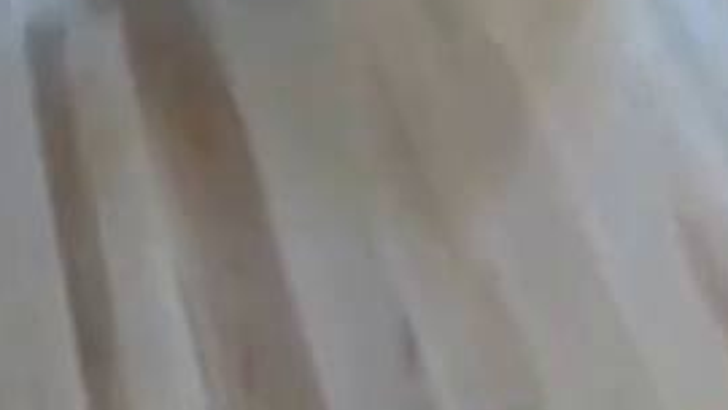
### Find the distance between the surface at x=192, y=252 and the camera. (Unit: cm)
About 38.6 cm

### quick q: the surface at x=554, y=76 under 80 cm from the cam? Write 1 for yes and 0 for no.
1

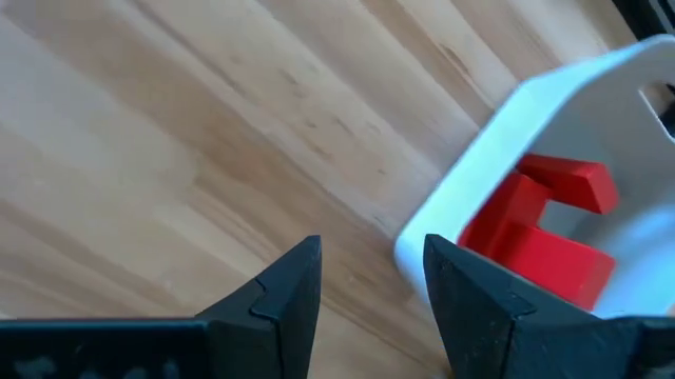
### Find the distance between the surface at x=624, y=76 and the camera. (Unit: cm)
About 20.8 cm

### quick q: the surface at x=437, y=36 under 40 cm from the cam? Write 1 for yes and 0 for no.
1

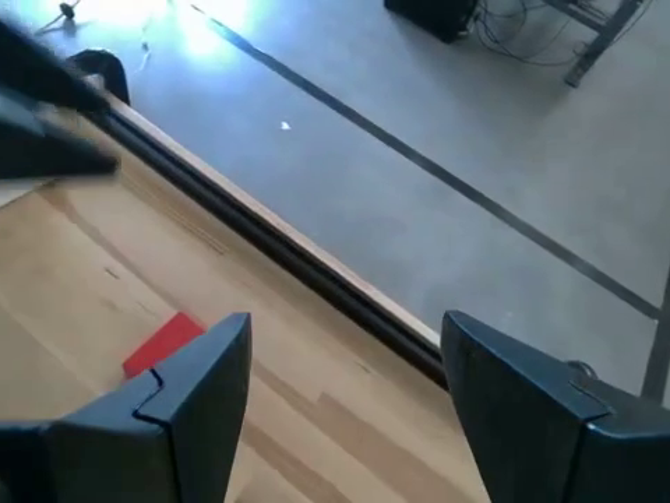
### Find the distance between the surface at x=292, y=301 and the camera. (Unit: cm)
About 41.2 cm

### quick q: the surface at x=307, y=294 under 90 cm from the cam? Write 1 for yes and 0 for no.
1

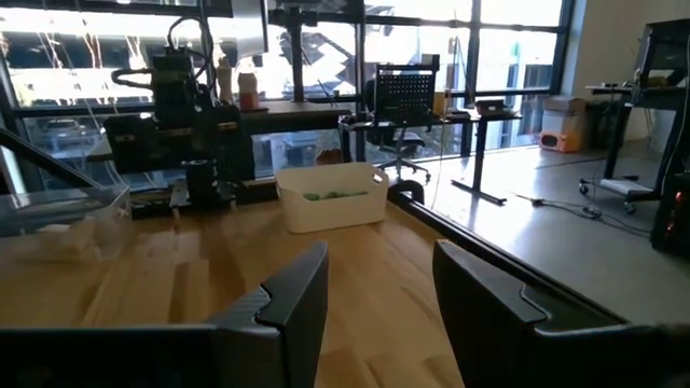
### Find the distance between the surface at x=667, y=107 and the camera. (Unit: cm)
About 257.6 cm

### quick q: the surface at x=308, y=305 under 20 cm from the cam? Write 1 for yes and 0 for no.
1

